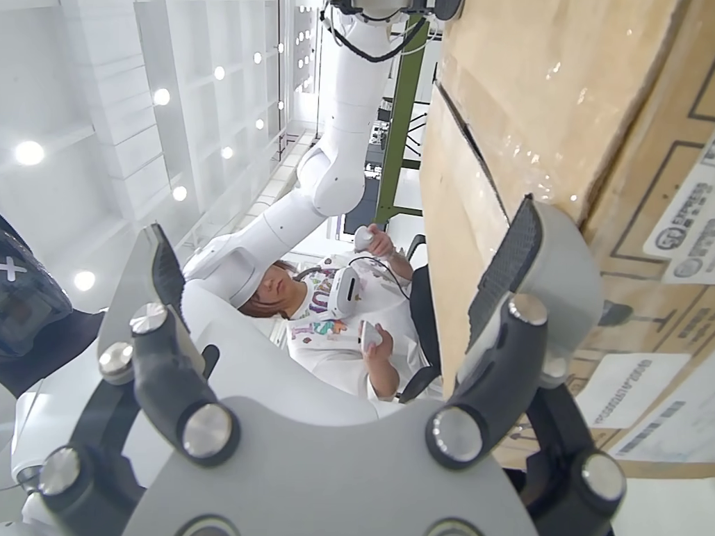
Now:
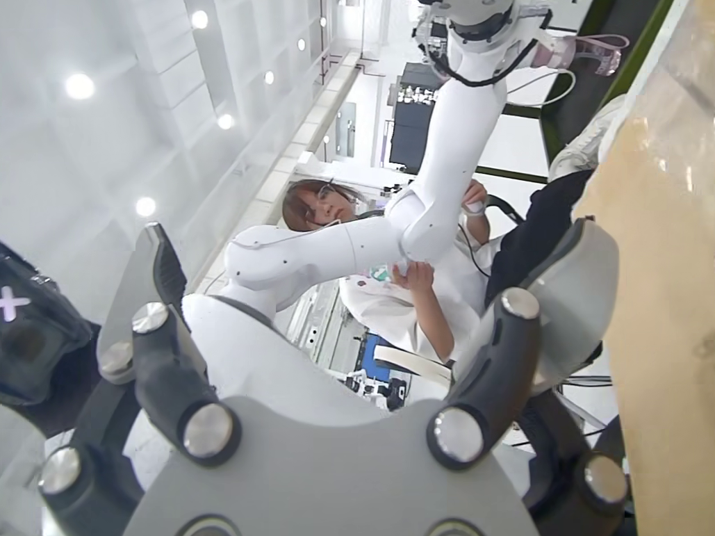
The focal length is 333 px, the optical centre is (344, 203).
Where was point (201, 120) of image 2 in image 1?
[155, 191]
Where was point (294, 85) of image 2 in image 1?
[250, 159]
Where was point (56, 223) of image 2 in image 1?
out of view
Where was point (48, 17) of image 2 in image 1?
[10, 85]
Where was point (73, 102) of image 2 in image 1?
[20, 168]
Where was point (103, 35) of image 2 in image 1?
[63, 106]
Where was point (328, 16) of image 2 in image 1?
[285, 100]
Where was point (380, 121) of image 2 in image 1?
hidden
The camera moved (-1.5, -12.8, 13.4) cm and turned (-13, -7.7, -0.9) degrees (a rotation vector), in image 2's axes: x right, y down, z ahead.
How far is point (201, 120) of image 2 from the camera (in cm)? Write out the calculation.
Same point in image 1: (155, 191)
Lens distortion: small
Without the rotation = (155, 191) rotated by (13, 7.7, 0.9) degrees = (206, 114)
Disparity in y = 114 - 120 = -6 px, too small to triangulate
Depth: about 452.7 cm
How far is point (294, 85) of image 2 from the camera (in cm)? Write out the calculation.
Same point in image 1: (250, 159)
Lens distortion: small
Without the rotation = (250, 159) rotated by (13, 7.7, 0.9) degrees = (294, 80)
Disparity in y = 80 - 85 = -5 px, too small to triangulate
Depth: about 624.0 cm
